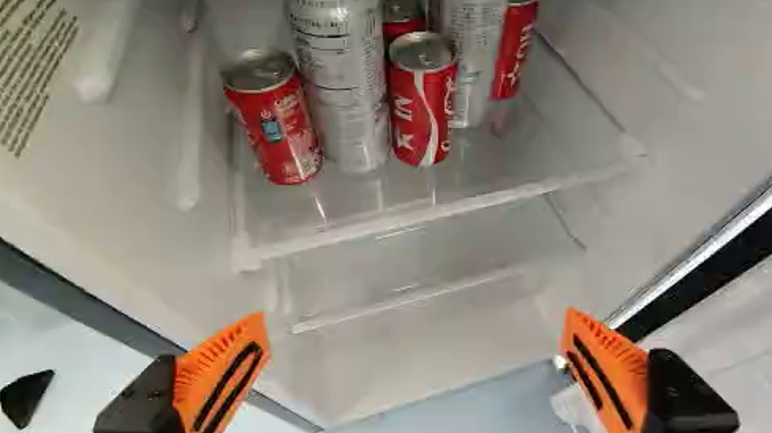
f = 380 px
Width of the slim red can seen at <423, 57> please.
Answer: Approximately 50 millimetres.
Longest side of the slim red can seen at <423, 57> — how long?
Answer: It comes to about 112 millimetres.
